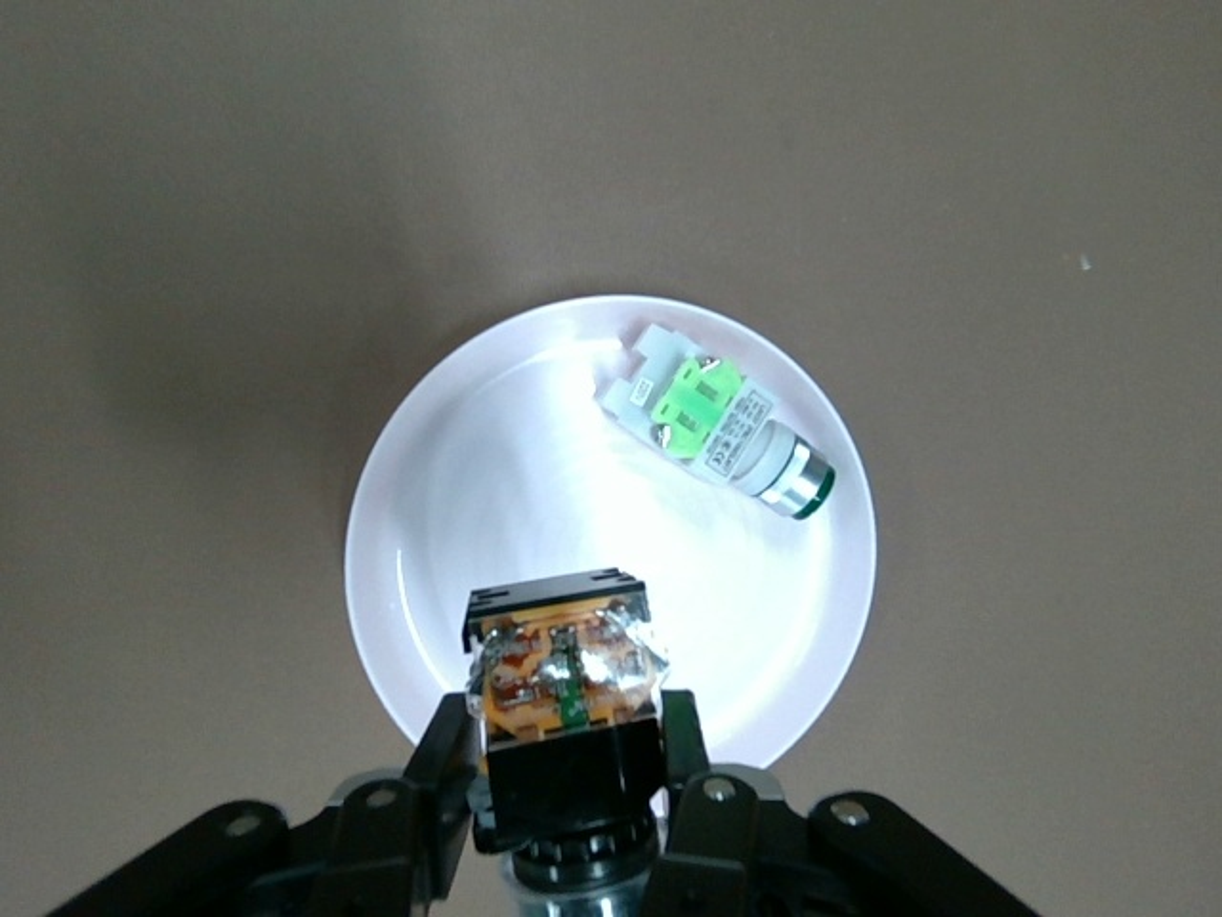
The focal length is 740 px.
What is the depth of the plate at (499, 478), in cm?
25.6
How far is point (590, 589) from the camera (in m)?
0.14
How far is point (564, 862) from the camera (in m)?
0.13
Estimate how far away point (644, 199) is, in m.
0.26
